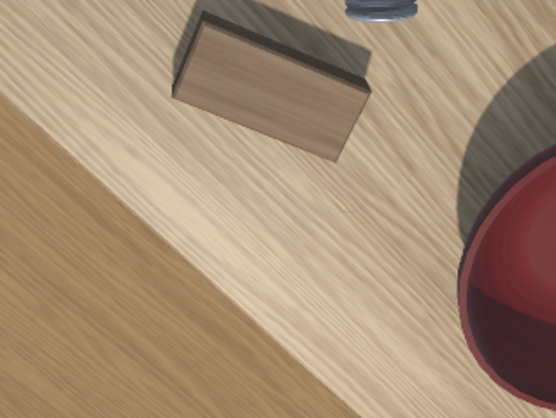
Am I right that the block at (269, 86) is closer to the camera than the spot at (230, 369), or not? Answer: Yes
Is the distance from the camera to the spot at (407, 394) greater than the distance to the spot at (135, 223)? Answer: No
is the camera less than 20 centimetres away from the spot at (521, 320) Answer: No
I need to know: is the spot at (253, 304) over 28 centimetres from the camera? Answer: Yes
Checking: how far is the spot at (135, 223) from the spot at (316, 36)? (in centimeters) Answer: Around 76.5 centimetres
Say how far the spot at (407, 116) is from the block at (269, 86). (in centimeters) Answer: Around 6.1 centimetres
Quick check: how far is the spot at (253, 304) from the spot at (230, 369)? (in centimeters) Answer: Around 80.2 centimetres
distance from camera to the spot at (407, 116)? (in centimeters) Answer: Around 38.9 centimetres
